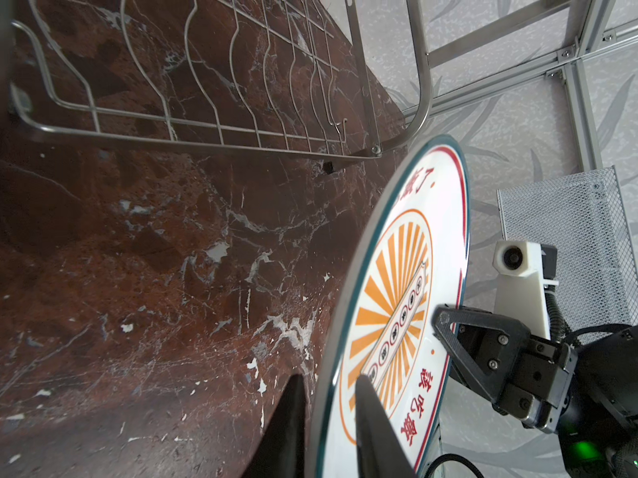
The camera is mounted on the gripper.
Of pixel column 195, row 252 and pixel column 492, row 68, the lower depth value goes to pixel column 195, row 252.
Going straight from pixel column 109, row 58 to pixel column 463, row 183 covers 10 inches.
Of pixel column 341, row 210 and pixel column 274, row 258, the shallower in depth is pixel column 274, row 258.
In camera coordinates, pixel column 496, row 137 has a depth of 25 inches.
